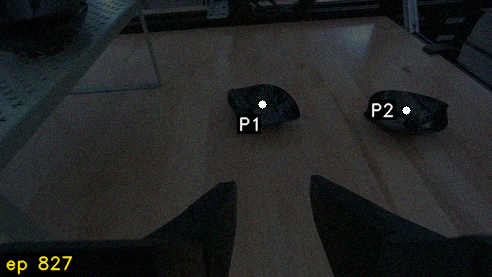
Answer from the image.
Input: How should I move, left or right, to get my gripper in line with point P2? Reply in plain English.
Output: Right, no doubt.
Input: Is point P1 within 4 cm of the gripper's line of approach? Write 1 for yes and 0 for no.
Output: 1
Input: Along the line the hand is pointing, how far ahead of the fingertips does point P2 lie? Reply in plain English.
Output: Point P2 is 20.4 cm ahead.
